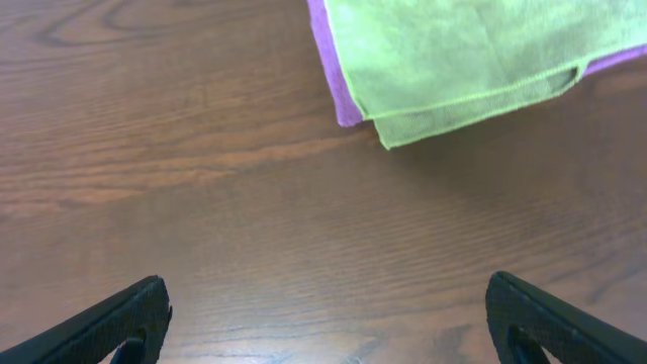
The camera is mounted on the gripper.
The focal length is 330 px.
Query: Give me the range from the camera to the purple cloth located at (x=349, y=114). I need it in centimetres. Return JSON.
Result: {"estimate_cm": 32.9}
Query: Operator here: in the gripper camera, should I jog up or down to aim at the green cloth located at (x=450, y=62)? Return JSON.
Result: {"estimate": "up"}
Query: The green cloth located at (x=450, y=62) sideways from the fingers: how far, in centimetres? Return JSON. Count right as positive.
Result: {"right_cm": 12.1}
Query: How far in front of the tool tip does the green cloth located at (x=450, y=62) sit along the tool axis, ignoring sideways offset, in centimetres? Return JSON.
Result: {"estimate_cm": 25.7}
